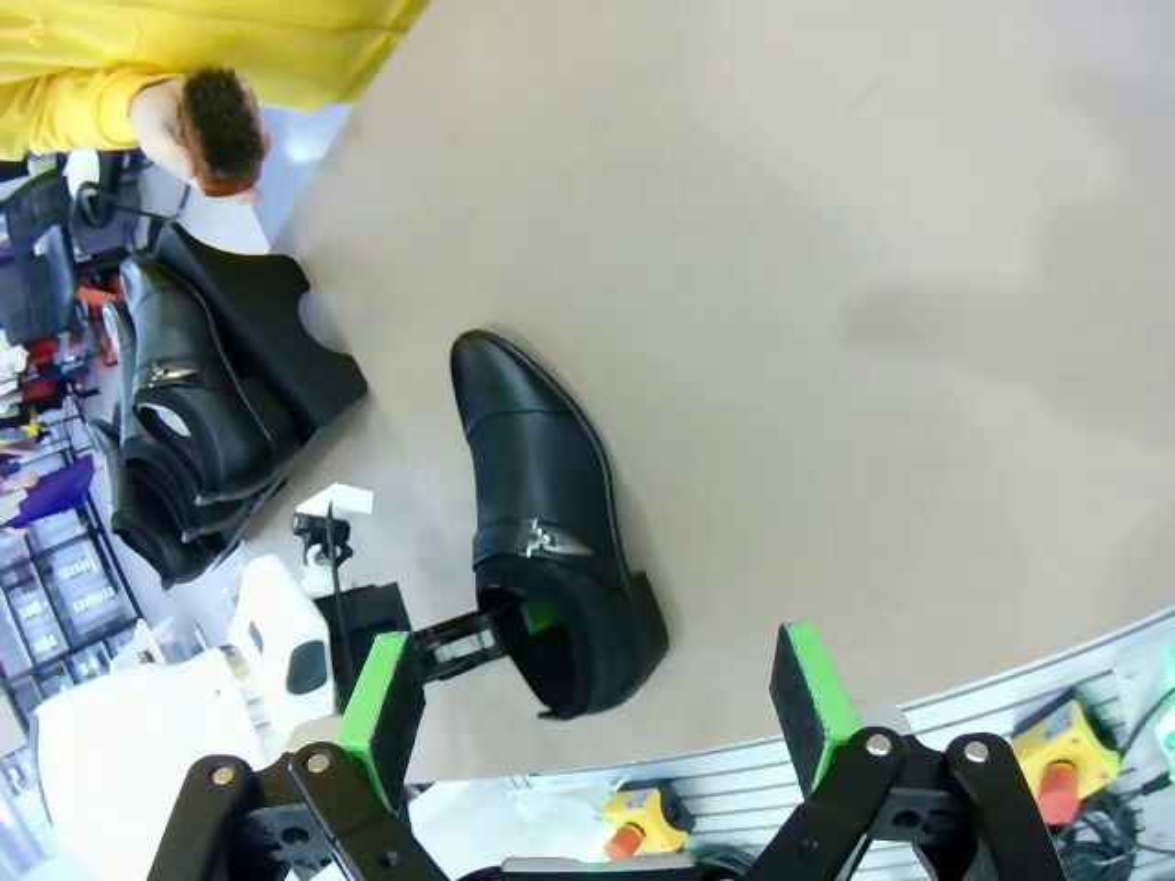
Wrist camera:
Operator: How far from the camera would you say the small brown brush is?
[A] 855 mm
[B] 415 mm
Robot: B
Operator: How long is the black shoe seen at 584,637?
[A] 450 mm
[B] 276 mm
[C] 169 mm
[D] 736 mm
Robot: B
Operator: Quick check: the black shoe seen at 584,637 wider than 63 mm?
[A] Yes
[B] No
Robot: A
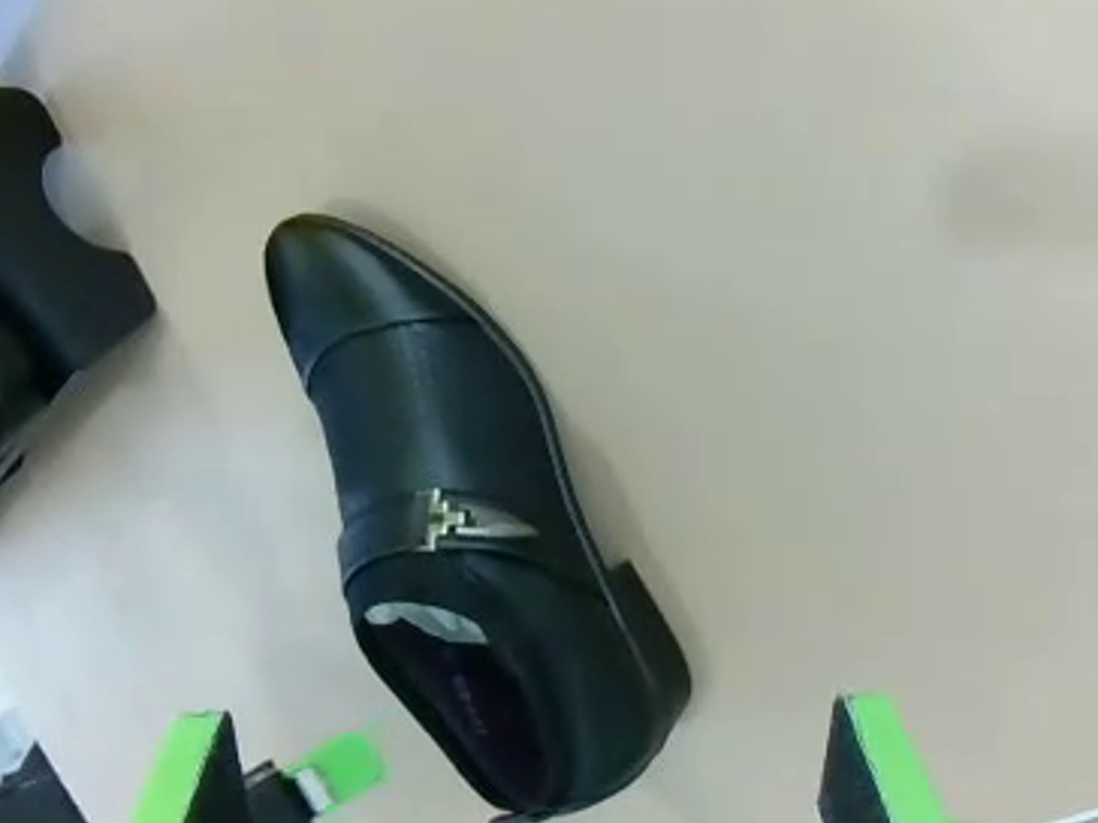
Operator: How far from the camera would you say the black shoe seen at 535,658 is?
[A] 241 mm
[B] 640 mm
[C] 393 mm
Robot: C
